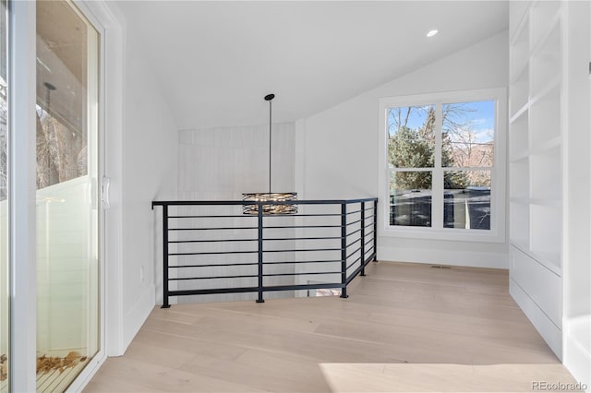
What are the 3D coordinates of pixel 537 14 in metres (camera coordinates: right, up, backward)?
(1.73, 1.30, -2.55)

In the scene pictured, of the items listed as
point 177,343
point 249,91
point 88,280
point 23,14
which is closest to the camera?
point 23,14

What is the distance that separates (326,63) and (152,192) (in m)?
2.14

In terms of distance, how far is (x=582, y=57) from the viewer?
74.3 inches

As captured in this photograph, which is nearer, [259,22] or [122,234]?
[122,234]

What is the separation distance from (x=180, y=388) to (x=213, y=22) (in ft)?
7.51

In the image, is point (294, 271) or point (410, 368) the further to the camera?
point (294, 271)

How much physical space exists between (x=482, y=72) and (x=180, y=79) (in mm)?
3415

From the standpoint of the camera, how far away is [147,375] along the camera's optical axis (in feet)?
5.93

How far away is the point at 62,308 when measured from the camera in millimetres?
1575

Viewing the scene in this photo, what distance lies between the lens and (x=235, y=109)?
406 centimetres

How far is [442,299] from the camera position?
309 centimetres

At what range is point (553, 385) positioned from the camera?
1.75 m

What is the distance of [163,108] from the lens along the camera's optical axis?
313cm

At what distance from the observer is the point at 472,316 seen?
265 centimetres

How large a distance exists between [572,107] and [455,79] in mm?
2589

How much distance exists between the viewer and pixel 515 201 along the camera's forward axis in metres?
3.05

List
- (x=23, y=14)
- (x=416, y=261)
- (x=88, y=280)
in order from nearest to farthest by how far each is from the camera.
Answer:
(x=23, y=14)
(x=88, y=280)
(x=416, y=261)

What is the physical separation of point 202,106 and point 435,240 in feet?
10.4

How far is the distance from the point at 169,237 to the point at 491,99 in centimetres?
400

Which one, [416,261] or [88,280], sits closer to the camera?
[88,280]

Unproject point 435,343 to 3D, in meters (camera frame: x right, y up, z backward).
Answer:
(0.86, -0.90, -2.19)

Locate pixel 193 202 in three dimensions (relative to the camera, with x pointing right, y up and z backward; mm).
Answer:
(-801, -47, -2809)
